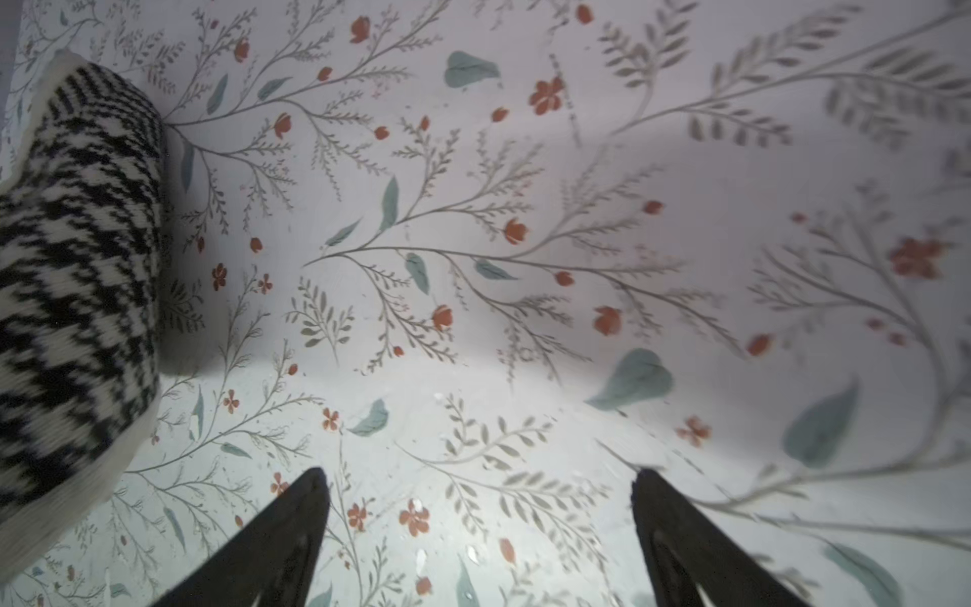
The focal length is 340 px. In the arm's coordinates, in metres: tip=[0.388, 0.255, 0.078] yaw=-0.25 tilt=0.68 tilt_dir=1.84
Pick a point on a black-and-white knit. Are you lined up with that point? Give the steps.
Black-and-white knit: pixel (82, 192)
Spot straight below the gripper: (535, 436)
Error right in the image ≈ -0.221 m
Error up in the image ≈ 0.109 m
Image right, in the arm's axes = (cos(yaw), sin(yaw)) = (cos(-0.25), sin(-0.25)) = (0.969, -0.247)
Image up, in the arm's axes = (-sin(yaw), cos(yaw)) = (0.247, 0.969)
Move = error right * image right + error up * image up = -0.221 * (0.969, -0.247) + 0.109 * (0.247, 0.969) = (-0.187, 0.160) m
New position = tip + move = (0.388, 0.255) + (-0.187, 0.160) = (0.201, 0.415) m
Length of the move = sqrt((-0.187)^2 + 0.160^2) = 0.246 m
Lined up (within 0.02 m)? 0.246 >= 0.02, so no
